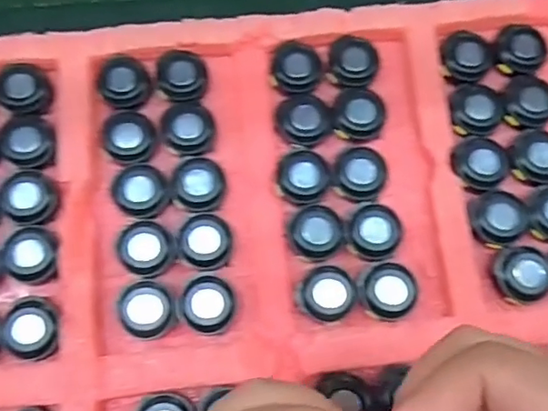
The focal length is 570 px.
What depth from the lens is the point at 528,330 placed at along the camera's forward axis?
287mm

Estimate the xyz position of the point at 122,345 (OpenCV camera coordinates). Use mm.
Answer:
(-76, 70, 288)

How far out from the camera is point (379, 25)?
0.328 m

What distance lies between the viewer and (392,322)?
28.6 centimetres

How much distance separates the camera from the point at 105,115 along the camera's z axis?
316 mm

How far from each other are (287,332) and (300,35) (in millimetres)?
164

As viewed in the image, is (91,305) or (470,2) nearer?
(91,305)

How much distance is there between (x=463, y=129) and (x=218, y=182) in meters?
0.136

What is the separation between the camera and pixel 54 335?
0.280 m

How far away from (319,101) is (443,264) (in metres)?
0.109

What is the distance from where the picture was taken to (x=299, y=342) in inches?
11.19

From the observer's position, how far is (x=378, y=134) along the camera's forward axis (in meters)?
0.318

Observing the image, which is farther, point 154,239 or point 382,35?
point 382,35

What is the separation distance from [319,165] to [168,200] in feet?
0.267

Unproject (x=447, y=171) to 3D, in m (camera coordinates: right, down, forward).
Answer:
(0.093, -0.018, 0.307)

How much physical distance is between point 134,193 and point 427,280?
15.9cm

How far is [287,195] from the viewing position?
30.4 cm

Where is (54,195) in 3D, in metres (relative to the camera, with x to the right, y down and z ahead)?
(-0.115, -0.005, 0.300)

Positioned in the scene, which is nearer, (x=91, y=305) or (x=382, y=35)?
(x=91, y=305)

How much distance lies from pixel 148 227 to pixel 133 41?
0.108 m

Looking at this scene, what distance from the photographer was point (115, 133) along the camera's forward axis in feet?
0.998
